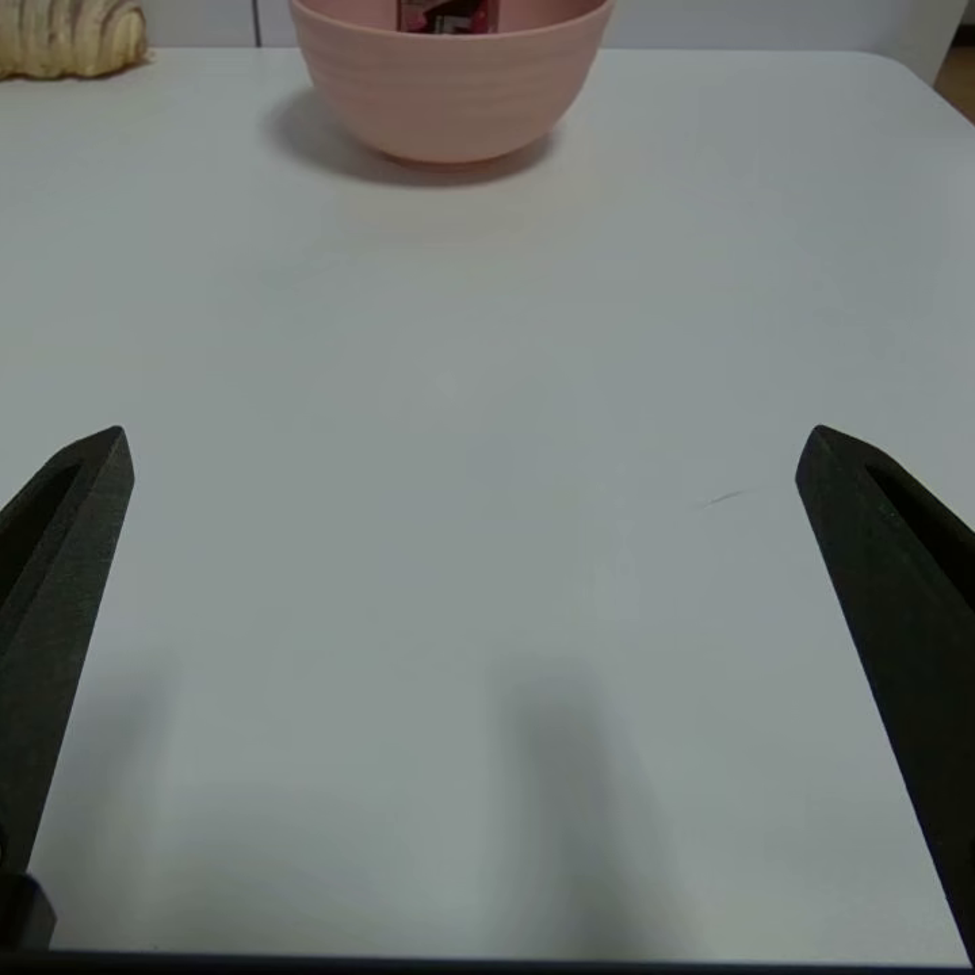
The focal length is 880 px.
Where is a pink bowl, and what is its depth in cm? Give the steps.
Location: (448, 99)
Edge pixels: (314, 83), (582, 83)
Size in pixels = 582 − 314 = 268 px
Physical size ≈ 11.8 cm
Depth = focal length × physical size / size in pixels = 880 × 11.8 / 268 = 38.7 cm
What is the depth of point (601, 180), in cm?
42.1
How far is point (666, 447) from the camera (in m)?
0.28
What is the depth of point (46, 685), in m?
0.09
